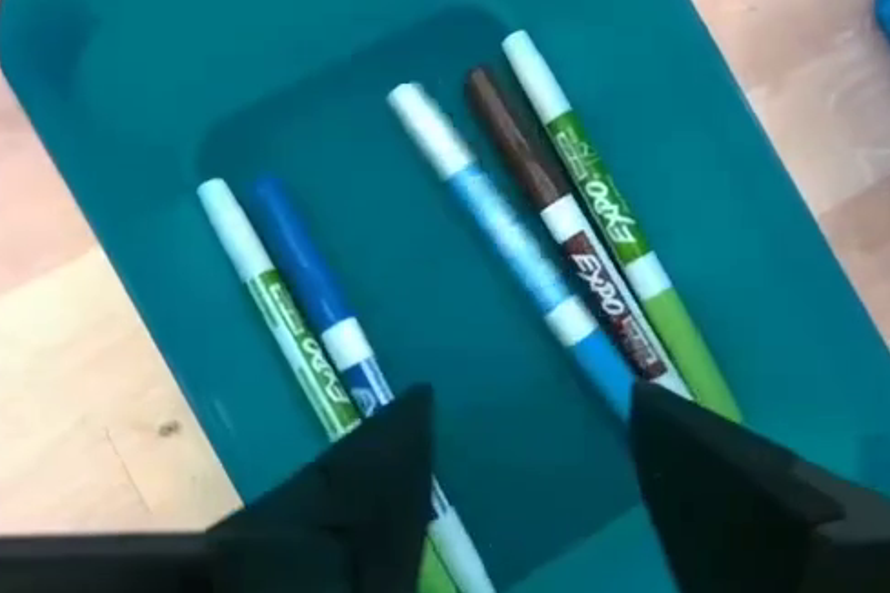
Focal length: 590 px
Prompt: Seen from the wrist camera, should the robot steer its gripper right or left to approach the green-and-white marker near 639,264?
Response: right

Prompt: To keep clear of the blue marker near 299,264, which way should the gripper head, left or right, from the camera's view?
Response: right

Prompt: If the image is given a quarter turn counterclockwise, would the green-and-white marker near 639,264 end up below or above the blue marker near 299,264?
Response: above

